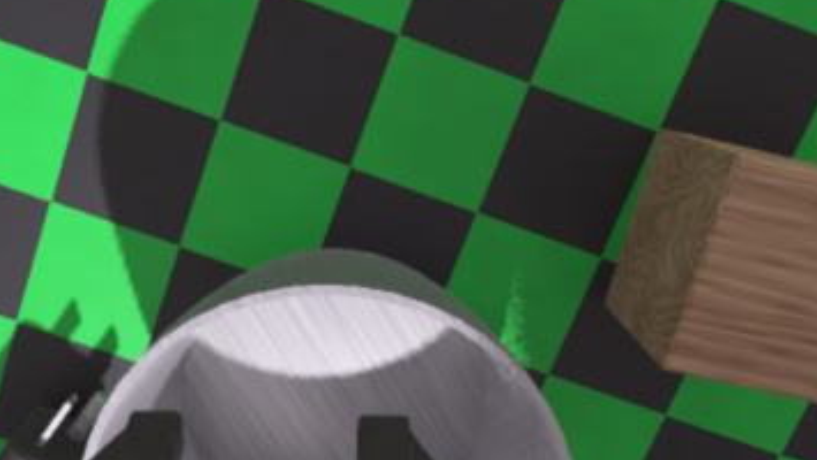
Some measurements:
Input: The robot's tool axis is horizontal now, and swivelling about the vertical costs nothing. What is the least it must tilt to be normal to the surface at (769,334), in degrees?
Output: 90
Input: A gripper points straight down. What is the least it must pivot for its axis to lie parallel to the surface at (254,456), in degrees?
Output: 90
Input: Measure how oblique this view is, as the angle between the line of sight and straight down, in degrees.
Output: 13
